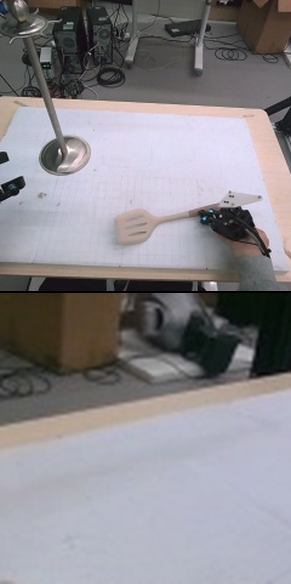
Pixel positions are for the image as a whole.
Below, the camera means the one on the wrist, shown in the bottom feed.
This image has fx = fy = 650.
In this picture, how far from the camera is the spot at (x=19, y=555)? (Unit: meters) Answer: 0.400 m from the camera.
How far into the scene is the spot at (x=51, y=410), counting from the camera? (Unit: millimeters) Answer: 2105 mm.
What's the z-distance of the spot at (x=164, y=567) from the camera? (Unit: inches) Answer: I'd say 15.8 in.
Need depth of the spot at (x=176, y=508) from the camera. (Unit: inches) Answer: Approximately 18.5 in.
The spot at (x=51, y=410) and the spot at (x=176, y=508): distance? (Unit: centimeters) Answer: Somewhere around 166.8 cm.
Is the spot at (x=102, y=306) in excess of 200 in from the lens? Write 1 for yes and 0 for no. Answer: 0
